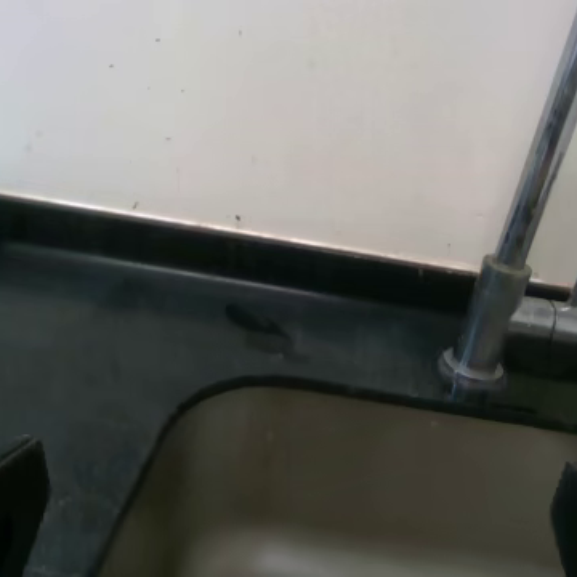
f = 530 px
Check whether the tap seen at <504, 311> sits less than 0.2 m away from the jaw tips.
no
